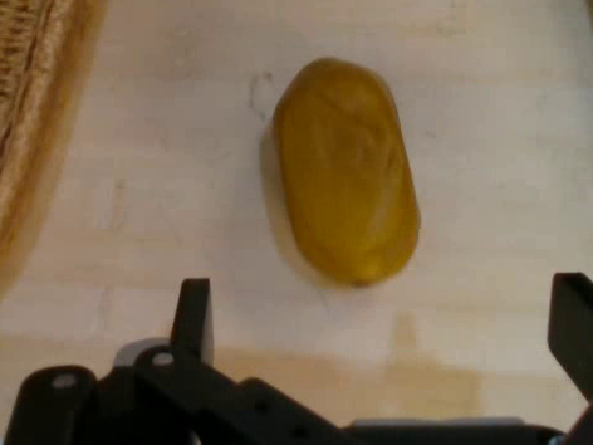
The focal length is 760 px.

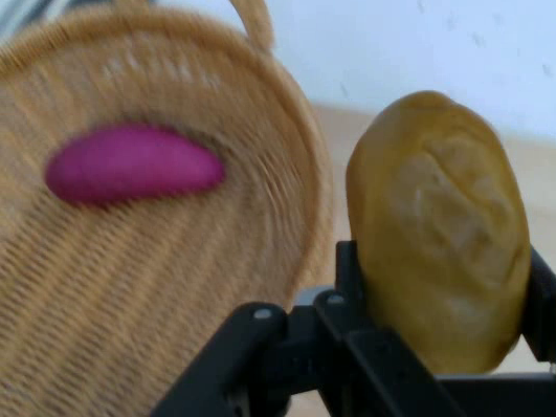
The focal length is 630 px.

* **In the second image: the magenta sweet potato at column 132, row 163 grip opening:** 49 mm
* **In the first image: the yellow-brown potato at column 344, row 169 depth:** 282 mm
